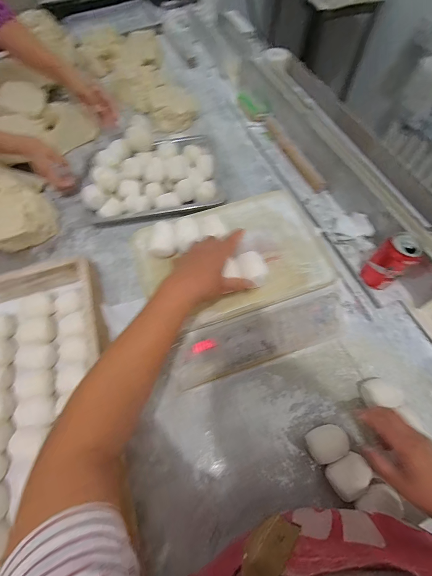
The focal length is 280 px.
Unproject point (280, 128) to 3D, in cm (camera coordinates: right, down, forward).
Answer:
(18.3, -45.4, 80.4)

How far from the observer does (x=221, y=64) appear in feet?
3.295

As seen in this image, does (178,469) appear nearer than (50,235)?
Yes

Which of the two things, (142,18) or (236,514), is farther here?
(142,18)

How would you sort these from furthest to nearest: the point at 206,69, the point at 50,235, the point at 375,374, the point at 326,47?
1. the point at 326,47
2. the point at 206,69
3. the point at 50,235
4. the point at 375,374

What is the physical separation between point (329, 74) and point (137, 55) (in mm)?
982

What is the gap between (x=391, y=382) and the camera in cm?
50.6

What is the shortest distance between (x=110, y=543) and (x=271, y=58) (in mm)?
1116

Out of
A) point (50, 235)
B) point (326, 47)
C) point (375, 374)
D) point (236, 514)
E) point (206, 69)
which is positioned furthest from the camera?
point (326, 47)

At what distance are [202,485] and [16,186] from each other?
0.759 m

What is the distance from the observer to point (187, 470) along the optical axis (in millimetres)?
459

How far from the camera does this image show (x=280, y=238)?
1.785 ft

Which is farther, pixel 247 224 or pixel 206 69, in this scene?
pixel 206 69

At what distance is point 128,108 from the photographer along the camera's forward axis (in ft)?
2.948

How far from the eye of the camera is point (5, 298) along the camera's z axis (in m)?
0.622

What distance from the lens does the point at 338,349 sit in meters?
0.534

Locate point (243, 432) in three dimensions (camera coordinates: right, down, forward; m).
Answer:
(0.047, 0.247, 0.482)

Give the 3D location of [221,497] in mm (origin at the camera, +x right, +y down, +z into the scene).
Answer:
(8, 327, 440)

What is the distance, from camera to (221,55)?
1.028 metres

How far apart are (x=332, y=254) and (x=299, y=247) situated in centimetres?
15.4

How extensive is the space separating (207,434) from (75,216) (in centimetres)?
58.6

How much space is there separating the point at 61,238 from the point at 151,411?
1.531ft

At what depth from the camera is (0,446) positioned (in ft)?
1.466
